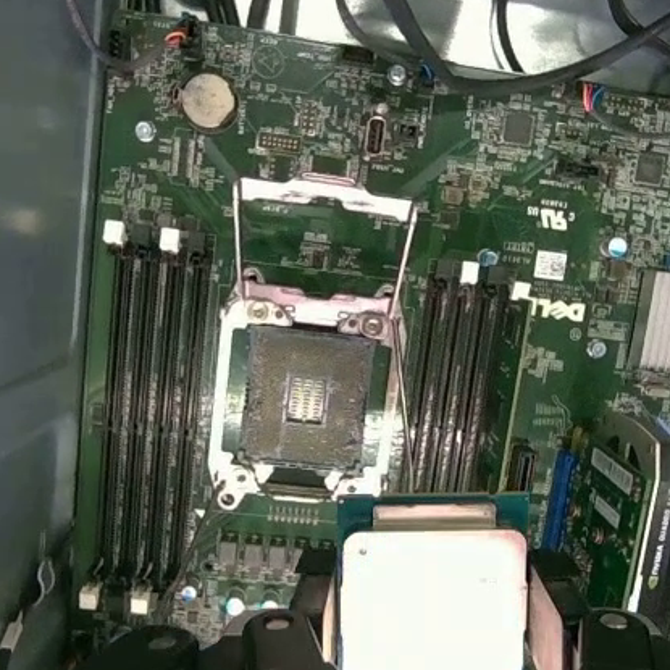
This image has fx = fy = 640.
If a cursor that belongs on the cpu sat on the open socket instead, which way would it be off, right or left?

left

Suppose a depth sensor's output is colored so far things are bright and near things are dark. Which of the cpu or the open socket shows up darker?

the cpu

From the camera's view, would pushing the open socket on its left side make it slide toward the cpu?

yes

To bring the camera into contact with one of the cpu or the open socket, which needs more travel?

the open socket

